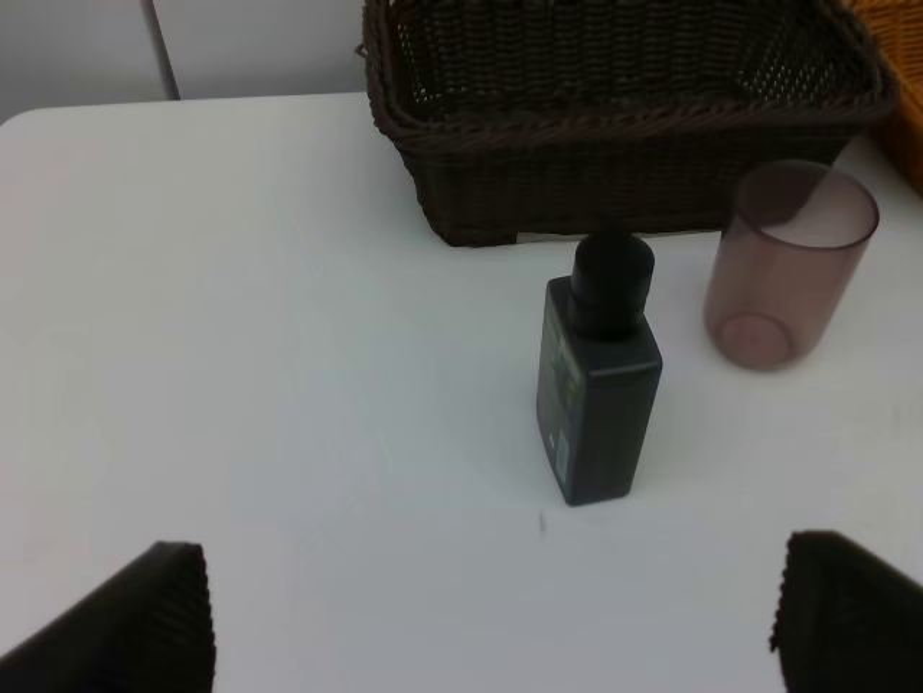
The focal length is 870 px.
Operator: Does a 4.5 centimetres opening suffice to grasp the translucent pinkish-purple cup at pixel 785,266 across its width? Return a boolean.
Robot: False
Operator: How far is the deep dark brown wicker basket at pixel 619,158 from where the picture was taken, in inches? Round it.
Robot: Somewhere near 19 inches.
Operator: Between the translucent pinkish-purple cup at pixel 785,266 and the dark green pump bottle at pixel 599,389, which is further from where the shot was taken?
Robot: The translucent pinkish-purple cup lies farther out.
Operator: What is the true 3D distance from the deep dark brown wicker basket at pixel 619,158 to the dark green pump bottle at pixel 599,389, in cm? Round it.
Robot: The distance is about 18 centimetres.
